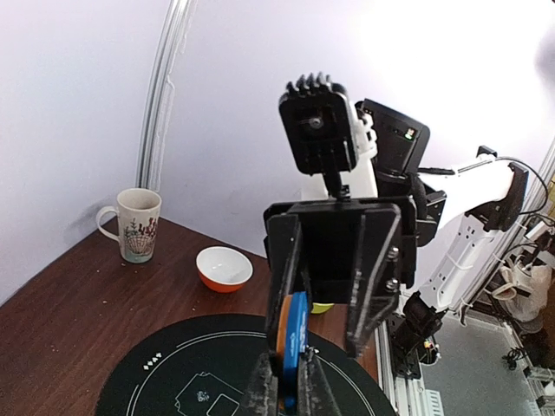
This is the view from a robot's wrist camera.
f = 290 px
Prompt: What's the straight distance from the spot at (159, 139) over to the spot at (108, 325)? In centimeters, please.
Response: 50.0 centimeters

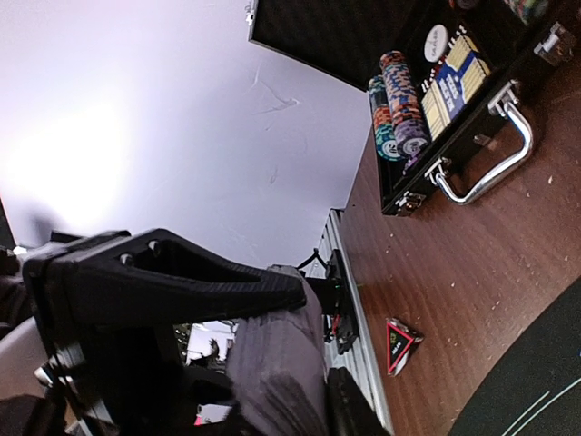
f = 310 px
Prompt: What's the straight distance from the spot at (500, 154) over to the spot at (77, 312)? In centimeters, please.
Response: 27.3 centimeters

